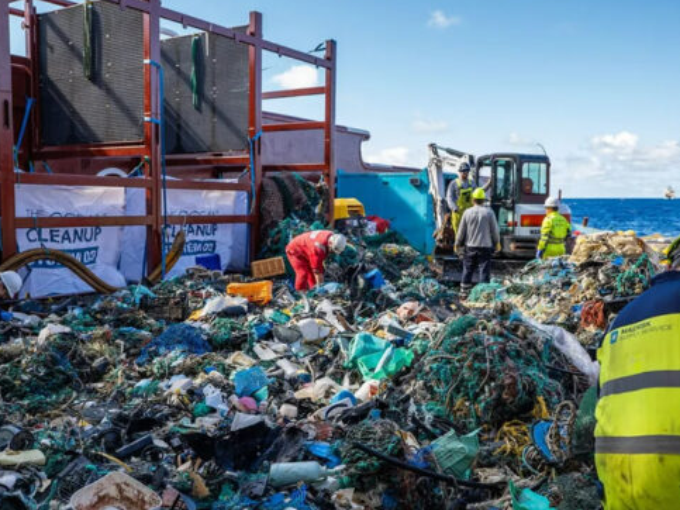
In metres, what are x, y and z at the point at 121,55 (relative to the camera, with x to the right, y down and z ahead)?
(-3.22, -2.94, 9.68)

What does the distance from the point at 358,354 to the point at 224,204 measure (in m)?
5.61

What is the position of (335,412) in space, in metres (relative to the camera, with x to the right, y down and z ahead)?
(-0.03, 1.15, 4.76)

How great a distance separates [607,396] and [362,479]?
1.58 metres

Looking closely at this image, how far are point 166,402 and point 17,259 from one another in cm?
374

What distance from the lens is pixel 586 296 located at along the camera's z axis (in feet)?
27.8

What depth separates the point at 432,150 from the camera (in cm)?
1671

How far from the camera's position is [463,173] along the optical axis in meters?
14.7

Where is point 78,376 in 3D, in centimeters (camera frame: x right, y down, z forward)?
(-225, 105, 561)

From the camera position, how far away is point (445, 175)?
638 inches

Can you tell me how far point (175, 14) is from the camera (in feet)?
31.9

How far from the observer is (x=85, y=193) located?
867 centimetres

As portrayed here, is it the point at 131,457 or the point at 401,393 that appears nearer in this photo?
the point at 131,457

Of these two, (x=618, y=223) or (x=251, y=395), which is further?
(x=618, y=223)

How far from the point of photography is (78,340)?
20.1 feet

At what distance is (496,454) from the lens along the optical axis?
4.26 m

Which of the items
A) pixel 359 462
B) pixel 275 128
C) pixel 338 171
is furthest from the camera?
pixel 338 171

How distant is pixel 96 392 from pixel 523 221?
1140 cm

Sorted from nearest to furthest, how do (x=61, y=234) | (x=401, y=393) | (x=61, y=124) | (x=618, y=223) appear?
(x=401, y=393)
(x=61, y=234)
(x=61, y=124)
(x=618, y=223)

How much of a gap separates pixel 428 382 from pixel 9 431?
2.96 m

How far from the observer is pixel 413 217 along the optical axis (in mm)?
15346

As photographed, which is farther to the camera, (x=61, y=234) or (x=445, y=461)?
(x=61, y=234)

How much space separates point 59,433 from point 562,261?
8.17 metres
